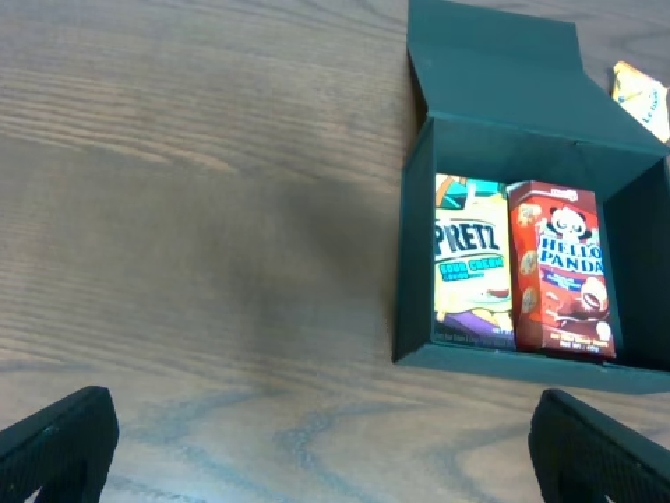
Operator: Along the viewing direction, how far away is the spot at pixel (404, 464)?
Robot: The depth is 32.7 cm.
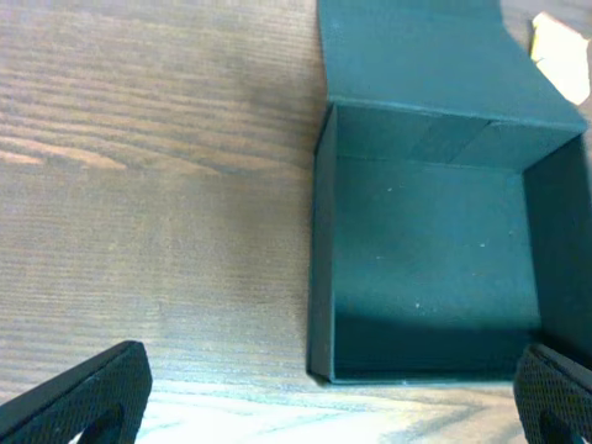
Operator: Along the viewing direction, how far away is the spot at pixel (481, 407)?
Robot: The depth is 29.8 cm.
